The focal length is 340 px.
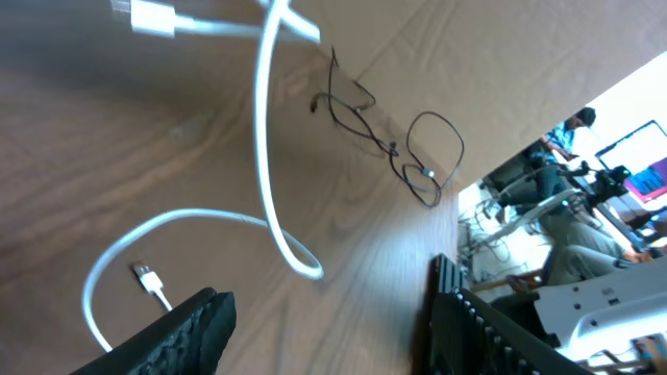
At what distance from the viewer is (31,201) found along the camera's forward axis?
275mm

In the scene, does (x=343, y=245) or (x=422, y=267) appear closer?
(x=343, y=245)

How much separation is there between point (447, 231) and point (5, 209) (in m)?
0.674

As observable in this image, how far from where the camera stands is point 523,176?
8.939ft

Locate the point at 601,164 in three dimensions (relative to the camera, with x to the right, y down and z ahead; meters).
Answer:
(1.836, -0.165, 2.315)

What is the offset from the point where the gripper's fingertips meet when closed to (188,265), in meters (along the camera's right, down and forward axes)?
(-0.142, 0.041, 0.232)

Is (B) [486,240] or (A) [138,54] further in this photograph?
(B) [486,240]

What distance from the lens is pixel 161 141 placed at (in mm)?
389

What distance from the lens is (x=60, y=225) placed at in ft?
0.911

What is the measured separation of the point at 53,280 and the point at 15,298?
0.023 m

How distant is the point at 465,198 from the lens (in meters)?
3.100

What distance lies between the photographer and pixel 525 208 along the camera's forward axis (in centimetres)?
271.5

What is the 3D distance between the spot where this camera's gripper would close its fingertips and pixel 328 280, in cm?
34.4

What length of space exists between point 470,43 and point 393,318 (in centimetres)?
60.9

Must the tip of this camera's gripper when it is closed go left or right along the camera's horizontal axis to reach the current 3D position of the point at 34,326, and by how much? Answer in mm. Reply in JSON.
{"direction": "left", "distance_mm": 209}

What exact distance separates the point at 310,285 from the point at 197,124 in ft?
0.826

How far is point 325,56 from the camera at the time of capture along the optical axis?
2.758 feet

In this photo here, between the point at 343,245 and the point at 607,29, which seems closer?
the point at 343,245

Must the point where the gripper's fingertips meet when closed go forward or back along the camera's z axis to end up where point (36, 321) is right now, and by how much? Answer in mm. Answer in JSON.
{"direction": "forward", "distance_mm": 141}

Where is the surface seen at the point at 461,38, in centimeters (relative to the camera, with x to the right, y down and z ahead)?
(27.5, -33.0, 74.1)

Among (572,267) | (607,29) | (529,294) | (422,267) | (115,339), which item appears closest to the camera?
(115,339)

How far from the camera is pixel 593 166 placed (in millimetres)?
2244

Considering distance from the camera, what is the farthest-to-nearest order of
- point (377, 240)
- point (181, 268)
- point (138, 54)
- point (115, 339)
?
point (377, 240)
point (138, 54)
point (181, 268)
point (115, 339)

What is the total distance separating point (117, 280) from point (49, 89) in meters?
0.216

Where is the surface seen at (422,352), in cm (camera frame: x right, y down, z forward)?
(11.8, 22.5, 46.1)

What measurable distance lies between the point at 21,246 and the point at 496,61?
832mm

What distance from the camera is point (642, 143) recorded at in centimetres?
218.7
